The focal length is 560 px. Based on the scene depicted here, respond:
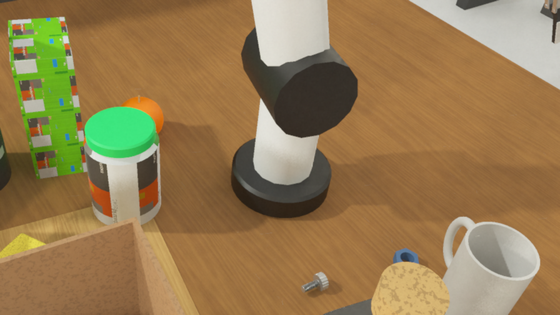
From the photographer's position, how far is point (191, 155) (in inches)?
29.40

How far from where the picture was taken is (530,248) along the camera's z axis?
54.5cm

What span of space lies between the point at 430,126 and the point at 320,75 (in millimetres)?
361

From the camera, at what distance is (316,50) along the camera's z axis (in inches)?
21.97

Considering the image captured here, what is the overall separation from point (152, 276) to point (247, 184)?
0.266 meters

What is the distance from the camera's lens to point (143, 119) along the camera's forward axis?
597 mm

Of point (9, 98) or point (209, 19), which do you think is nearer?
point (9, 98)

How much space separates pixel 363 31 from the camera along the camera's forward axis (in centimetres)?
107.2

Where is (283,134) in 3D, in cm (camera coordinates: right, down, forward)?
(0.4, -2.6, 62.5)

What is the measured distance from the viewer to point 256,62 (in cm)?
59.8

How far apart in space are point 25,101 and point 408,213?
0.473 m

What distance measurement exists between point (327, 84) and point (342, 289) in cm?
22.5

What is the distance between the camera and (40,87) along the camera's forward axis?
0.602 m

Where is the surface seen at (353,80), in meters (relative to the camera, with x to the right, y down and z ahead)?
(0.076, -0.080, 0.579)

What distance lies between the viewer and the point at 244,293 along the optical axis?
59.4 cm

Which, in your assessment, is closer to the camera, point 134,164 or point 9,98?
point 134,164

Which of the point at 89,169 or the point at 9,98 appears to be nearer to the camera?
the point at 89,169
